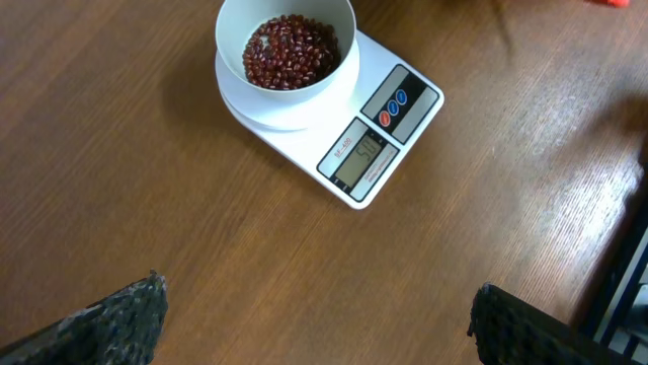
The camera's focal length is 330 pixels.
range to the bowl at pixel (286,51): 311 millimeters
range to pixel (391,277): 319 millimeters
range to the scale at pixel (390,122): 331 millimeters
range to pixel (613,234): 321 millimeters
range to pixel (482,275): 317 millimeters
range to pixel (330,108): 322 millimeters
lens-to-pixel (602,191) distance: 330 millimeters
